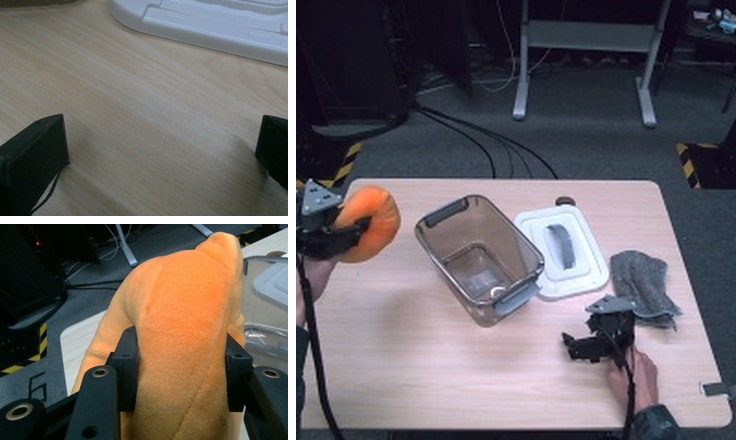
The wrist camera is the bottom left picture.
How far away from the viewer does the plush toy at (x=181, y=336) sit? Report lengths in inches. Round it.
roughly 3 in
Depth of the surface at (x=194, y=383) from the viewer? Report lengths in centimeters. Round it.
roughly 8 cm
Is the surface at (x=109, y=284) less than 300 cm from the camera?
yes
